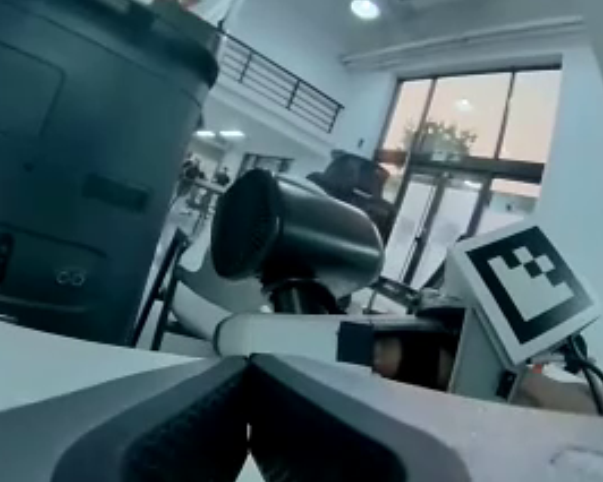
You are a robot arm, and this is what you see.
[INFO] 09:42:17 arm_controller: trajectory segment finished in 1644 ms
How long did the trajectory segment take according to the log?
1644 ms
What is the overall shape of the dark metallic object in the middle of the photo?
Roughly cylindrical
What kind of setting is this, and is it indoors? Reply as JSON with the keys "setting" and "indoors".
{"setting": "large room with a railed upper level and tall windows", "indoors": true}
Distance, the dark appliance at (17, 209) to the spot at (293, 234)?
48.0 cm.
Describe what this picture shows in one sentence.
A tilted view past two dark gripper fingers shows a dark rounded metallic object, a large dark case on the left and a black-and-white square marker on the right, in a bright room with tall windows.
